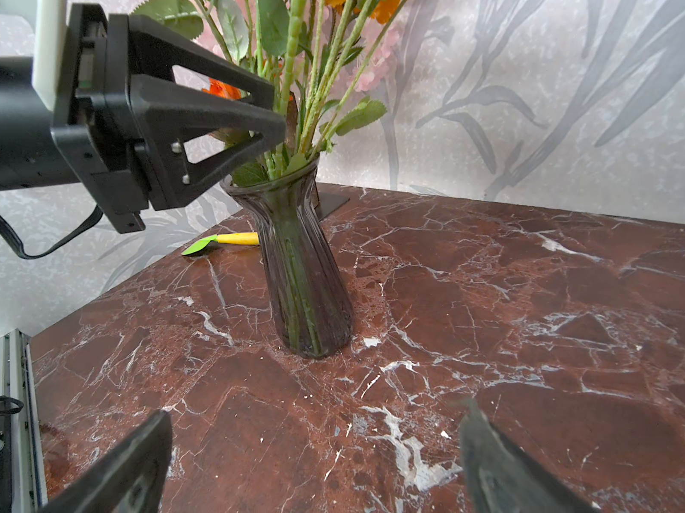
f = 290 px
how far till the fingertips are even with the vase Answer: around 0.196 metres
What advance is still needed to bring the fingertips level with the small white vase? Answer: I don't see the small white vase anywhere in the frame.
